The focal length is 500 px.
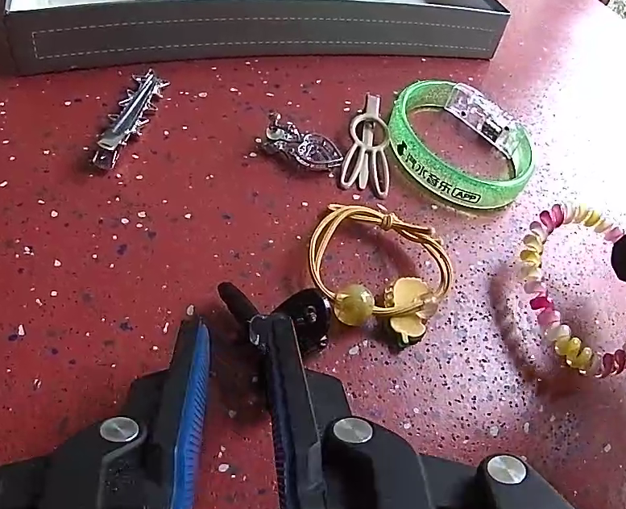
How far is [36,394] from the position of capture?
0.420 ft

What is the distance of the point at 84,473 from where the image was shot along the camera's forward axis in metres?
0.066

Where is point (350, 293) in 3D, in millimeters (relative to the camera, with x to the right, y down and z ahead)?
(12, 13, 162)

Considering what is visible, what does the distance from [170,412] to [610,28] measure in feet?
1.810

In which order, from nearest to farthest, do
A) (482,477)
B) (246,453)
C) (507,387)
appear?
1. (482,477)
2. (246,453)
3. (507,387)

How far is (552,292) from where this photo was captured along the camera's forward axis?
0.196 meters

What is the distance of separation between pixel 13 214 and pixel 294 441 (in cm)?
14.1

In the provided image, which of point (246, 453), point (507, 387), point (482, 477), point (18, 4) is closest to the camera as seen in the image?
point (482, 477)

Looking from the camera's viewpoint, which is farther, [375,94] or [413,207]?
[375,94]

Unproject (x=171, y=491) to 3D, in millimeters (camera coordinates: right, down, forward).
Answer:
(-20, 37, 68)

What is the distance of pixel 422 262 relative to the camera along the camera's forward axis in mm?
190

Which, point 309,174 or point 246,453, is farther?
point 309,174

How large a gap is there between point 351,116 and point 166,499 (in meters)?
0.197

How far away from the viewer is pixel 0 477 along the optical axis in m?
0.065

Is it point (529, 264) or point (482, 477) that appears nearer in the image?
point (482, 477)

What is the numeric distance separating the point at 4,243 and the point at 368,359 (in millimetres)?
133

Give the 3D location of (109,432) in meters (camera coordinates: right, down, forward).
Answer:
(-0.034, 0.032, 0.077)

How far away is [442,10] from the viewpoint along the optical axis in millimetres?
253

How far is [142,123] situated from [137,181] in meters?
0.032

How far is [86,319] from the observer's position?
0.146 metres

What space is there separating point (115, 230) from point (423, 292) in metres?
0.111

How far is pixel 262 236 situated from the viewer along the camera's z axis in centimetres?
18.0

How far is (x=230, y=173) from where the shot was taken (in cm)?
19.4
